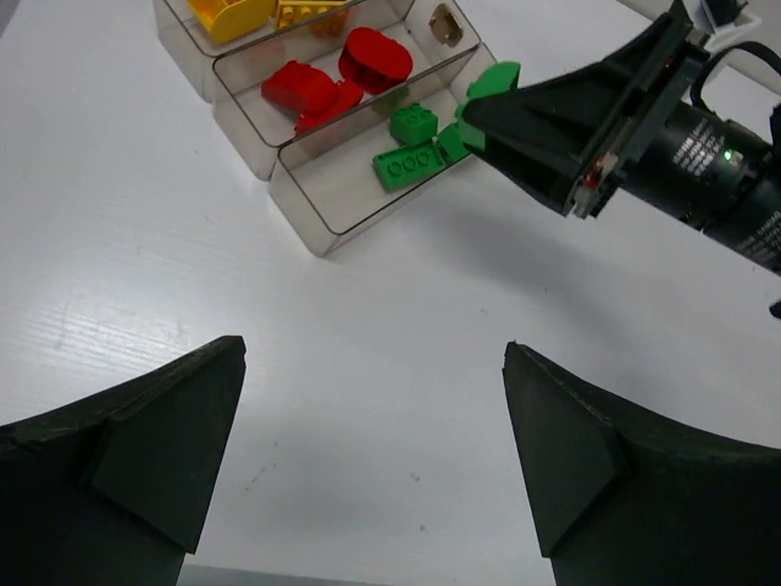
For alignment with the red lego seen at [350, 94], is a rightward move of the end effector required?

nope

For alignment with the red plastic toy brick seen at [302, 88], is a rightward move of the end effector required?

nope

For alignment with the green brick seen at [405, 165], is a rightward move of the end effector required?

yep

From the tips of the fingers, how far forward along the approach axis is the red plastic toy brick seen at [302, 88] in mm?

around 285 mm

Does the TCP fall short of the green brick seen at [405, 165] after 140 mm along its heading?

yep

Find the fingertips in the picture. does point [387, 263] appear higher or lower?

higher

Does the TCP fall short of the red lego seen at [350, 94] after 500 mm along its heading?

nope

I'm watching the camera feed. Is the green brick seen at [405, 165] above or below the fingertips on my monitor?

above

